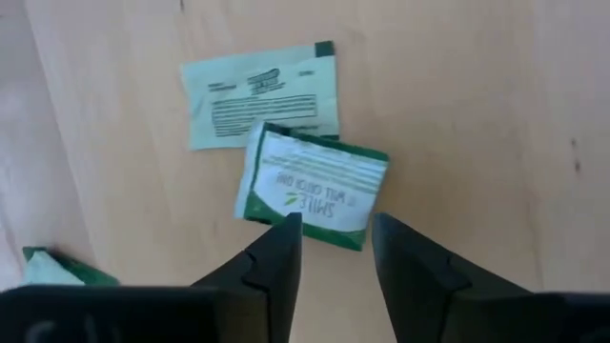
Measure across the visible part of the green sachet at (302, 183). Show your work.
Actual size: about 5.1 cm
Edges: (244, 169), (374, 202)
Size in the image = sqrt((374 - 244)^2 + (202 - 169)^2) = 134 px
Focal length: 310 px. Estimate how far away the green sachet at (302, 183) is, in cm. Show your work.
Depth = focal length * actual size / size in the image = 310 * 5.1 / 134 = 11.8 cm
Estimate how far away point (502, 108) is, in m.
0.101
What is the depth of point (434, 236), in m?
0.111
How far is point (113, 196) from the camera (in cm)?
14.1
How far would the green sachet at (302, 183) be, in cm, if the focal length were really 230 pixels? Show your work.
Depth = focal length * actual size / size in the image = 230 * 5.1 / 134 = 8.8 cm
